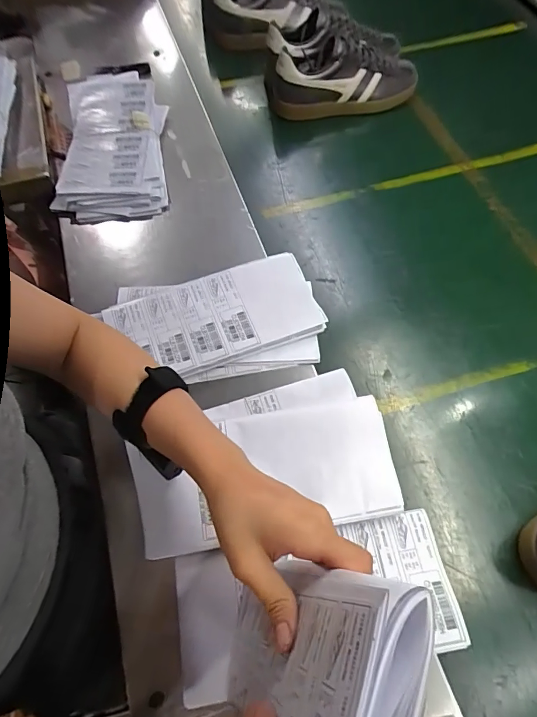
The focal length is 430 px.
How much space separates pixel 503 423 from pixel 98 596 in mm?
475

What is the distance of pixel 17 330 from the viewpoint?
1.235 ft

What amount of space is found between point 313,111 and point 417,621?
0.80 meters

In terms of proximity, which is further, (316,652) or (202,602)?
(202,602)

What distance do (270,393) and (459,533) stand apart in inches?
9.82

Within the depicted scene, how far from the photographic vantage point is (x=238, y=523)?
291 millimetres

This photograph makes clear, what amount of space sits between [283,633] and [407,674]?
0.353 feet

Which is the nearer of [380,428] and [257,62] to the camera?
[380,428]

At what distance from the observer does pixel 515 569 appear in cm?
44.9

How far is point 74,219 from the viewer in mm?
629

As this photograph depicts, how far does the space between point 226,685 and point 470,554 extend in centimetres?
27.0

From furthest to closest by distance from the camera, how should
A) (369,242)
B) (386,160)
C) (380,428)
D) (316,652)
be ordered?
(386,160) → (369,242) → (380,428) → (316,652)

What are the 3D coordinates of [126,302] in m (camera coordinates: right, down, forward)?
(-0.182, -0.071, 0.551)

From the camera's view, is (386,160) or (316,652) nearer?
(316,652)

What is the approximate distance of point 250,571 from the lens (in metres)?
0.28

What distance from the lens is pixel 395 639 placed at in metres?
0.18

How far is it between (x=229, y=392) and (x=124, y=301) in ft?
0.61

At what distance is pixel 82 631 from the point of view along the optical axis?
40.4 cm

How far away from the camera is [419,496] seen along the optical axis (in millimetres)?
474

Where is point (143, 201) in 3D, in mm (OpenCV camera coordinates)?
(-182, -227, 627)

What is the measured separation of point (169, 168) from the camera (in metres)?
0.68

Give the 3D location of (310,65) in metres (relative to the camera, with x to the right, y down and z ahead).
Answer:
(0.073, -0.503, 0.743)

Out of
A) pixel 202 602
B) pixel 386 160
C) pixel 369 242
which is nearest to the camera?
pixel 202 602
